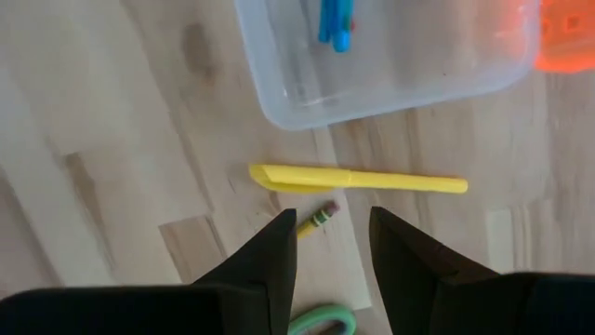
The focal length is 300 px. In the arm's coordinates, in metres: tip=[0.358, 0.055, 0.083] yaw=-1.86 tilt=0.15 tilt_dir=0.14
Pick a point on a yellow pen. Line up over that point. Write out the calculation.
Yellow pen: pixel (358, 179)
Spot straight below the gripper: (327, 168)
Error right in the image ≈ 0.020 m
Error up in the image ≈ -0.007 m
Image right, in the arm's axes = (cos(yaw), sin(yaw)) = (cos(-1.86), sin(-1.86)) = (-0.285, -0.958)
Image up, in the arm's axes = (-sin(yaw), cos(yaw)) = (0.958, -0.285)
Move = error right × image right + error up × image up = 0.020 × (-0.285, -0.958) + (-0.007) × (0.958, -0.285) = (-0.012, -0.017) m
Goal = tip + move = (0.358, 0.055) + (-0.012, -0.017) = (0.346, 0.038) m
Distance to move = √((-0.012)² + (-0.017)²) = 0.021 m
Lined up before moving (within 0.02 m)? 0.021 ≥ 0.02, so no
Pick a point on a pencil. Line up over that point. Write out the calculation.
Pencil: pixel (316, 221)
Spot straight below the gripper: (327, 168)
Error right in the image ≈ -0.006 m
Error up in the image ≈ -0.036 m
Image right, in the arm's axes = (cos(yaw), sin(yaw)) = (cos(-1.86), sin(-1.86)) = (-0.285, -0.958)
Image up, in the arm's axes = (-sin(yaw), cos(yaw)) = (0.958, -0.285)
Move = error right × image right + error up × image up = -0.006 × (-0.285, -0.958) + (-0.036) × (0.958, -0.285) = (-0.033, 0.016) m
Goal = tip + move = (0.358, 0.055) + (-0.033, 0.016) = (0.325, 0.071) m
Distance to move = √((-0.033)² + 0.016²) = 0.037 m
Lined up before moving (within 0.02 m)? 0.037 ≥ 0.02, so no
